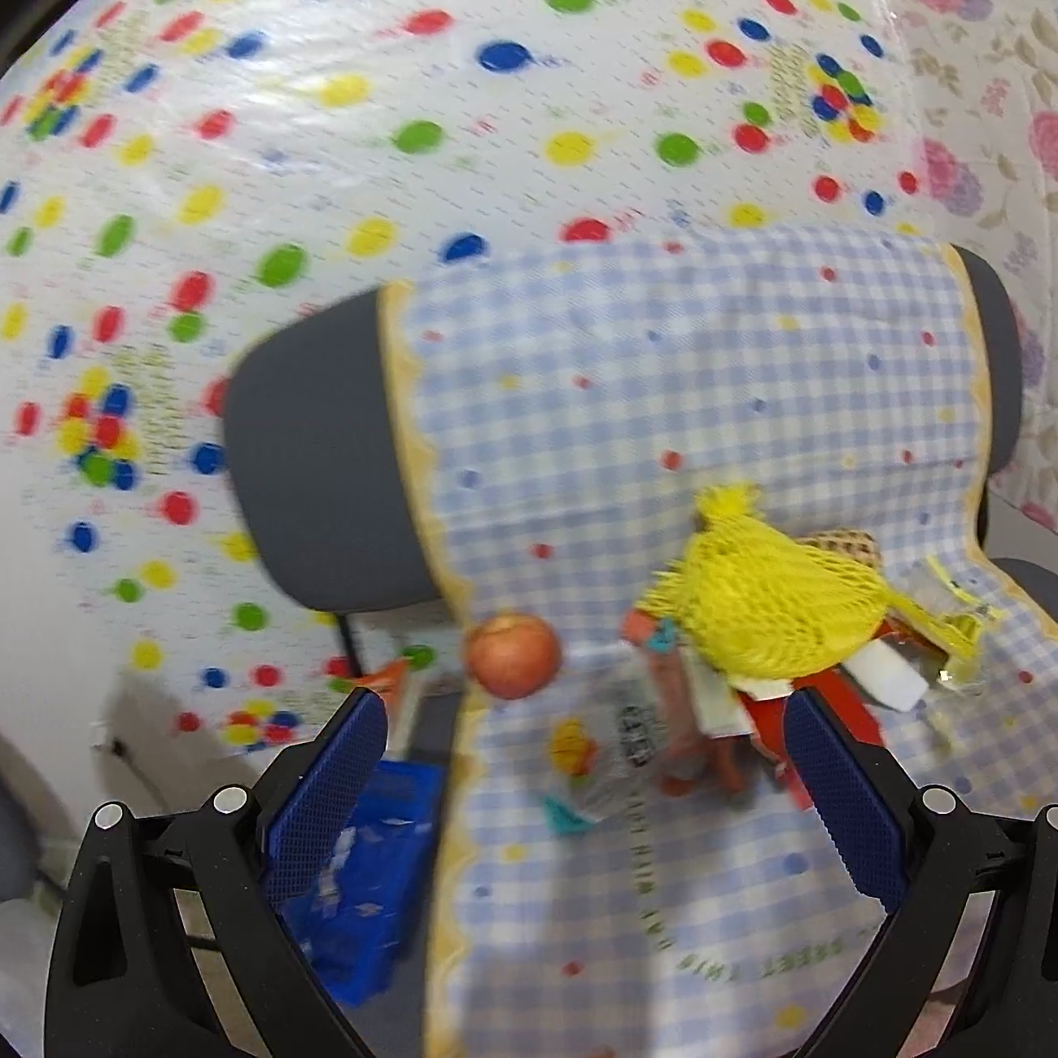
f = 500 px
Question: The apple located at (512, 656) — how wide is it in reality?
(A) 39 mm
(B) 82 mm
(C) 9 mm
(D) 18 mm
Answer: (B) 82 mm

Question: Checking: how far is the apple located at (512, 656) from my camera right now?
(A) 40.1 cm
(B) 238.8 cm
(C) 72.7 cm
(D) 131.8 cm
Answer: (A) 40.1 cm

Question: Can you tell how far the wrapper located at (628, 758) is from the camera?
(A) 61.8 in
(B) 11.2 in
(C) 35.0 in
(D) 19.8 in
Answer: (B) 11.2 in

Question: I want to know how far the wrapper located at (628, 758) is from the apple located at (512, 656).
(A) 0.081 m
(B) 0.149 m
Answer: (B) 0.149 m

